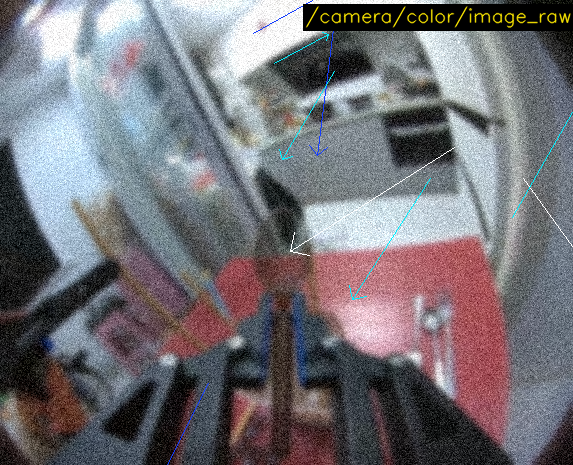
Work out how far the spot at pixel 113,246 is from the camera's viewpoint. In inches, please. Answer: The depth is 46.5 in.
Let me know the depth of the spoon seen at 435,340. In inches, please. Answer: About 9.9 in from the camera.
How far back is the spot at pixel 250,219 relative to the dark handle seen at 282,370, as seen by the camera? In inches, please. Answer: That's about 21.5 in.
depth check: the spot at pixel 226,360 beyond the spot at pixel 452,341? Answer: No
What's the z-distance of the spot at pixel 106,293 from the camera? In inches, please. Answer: About 47.5 in.
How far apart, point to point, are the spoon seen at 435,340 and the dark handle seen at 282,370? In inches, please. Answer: roughly 11.7 in
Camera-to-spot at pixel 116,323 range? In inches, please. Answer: Estimated at 46.2 in.
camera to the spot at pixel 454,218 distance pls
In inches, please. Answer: Its depth is about 47.3 in.
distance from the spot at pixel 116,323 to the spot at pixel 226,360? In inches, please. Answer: Somewhere around 66.0 in.
